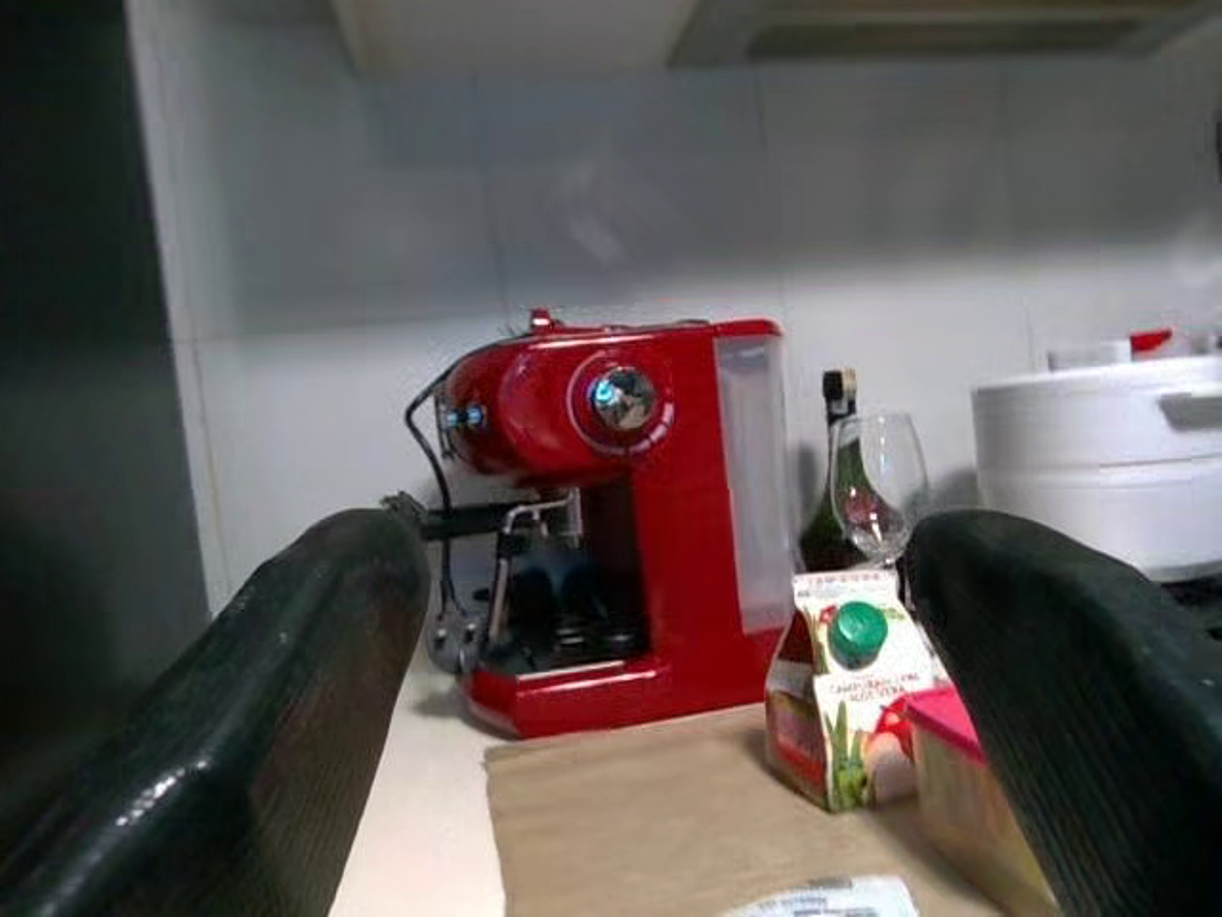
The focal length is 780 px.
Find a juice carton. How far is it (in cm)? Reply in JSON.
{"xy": [850, 658], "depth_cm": 40.9}
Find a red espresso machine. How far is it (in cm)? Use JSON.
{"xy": [642, 610], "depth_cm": 56.4}
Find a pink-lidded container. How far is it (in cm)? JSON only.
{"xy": [969, 822], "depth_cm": 31.6}
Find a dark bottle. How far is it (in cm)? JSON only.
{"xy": [825, 545], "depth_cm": 69.9}
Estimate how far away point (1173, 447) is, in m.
0.581
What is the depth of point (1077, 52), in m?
0.869
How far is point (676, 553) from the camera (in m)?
0.548
